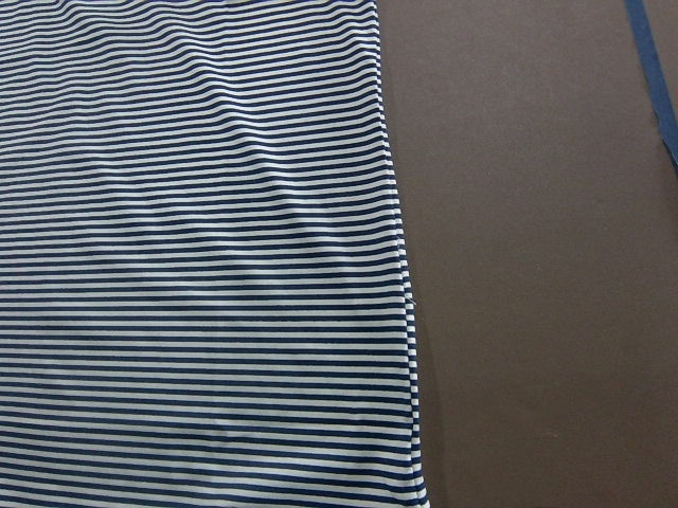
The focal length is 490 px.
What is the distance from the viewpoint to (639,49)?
0.28 m

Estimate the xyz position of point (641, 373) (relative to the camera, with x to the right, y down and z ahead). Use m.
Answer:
(0.151, 0.061, 0.245)

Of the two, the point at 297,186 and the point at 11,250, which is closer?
the point at 297,186

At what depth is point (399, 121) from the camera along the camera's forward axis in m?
0.30

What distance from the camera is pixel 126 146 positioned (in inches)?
13.53

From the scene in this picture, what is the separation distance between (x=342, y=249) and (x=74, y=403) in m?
0.19

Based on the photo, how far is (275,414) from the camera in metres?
0.28

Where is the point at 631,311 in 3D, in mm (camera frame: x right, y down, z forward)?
(151, 31, 253)

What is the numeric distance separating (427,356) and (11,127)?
0.35 meters

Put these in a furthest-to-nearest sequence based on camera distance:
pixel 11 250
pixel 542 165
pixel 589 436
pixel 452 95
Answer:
1. pixel 11 250
2. pixel 452 95
3. pixel 542 165
4. pixel 589 436

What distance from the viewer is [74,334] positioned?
0.32m

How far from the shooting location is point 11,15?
399 millimetres

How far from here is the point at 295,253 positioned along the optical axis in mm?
298

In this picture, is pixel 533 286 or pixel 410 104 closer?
pixel 533 286

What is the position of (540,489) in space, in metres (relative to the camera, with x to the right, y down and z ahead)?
(0.100, 0.118, 0.243)

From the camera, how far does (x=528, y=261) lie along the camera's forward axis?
27.0 cm

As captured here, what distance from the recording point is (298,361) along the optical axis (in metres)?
0.28

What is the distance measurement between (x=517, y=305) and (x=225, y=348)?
0.17 metres

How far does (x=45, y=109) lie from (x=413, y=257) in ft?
0.98

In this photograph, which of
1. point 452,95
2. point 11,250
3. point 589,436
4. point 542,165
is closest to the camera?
point 589,436

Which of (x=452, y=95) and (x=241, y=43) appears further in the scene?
(x=241, y=43)

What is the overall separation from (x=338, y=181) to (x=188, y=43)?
0.15 metres

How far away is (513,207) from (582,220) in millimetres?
37
